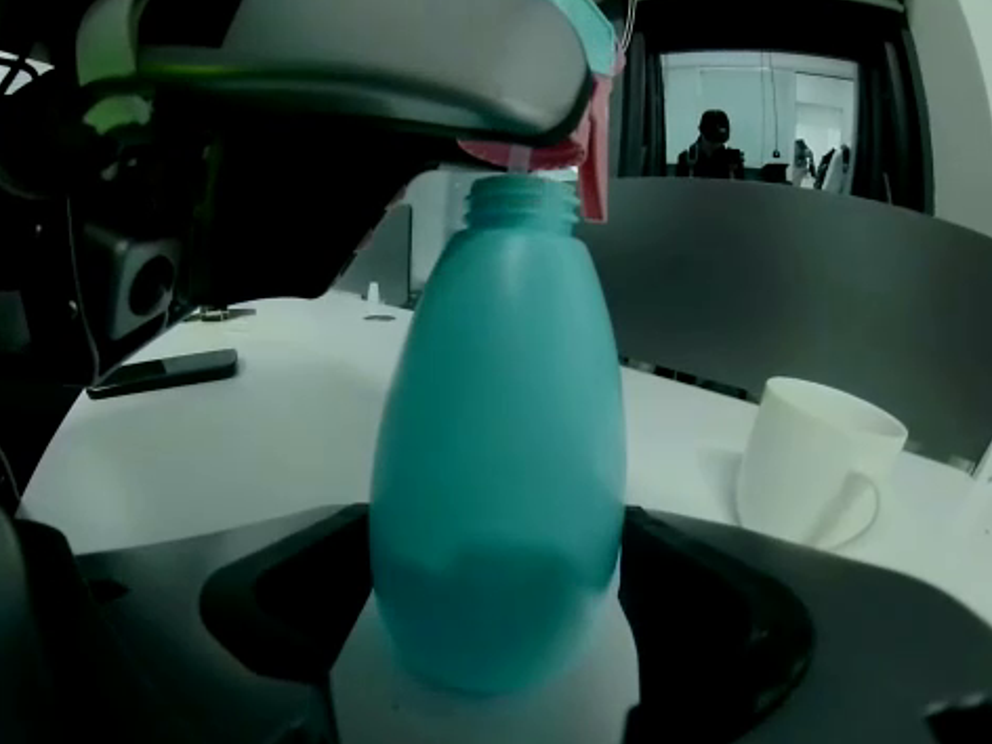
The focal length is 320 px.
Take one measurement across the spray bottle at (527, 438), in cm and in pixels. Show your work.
Physical size ≈ 5.6 cm
Opposite edges: (381, 425), (624, 447)
Size in pixels = √((624 − 381)² + (447 − 425)²) = 244 px
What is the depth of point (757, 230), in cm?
27.1
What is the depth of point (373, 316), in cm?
64.9
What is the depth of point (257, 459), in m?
0.17
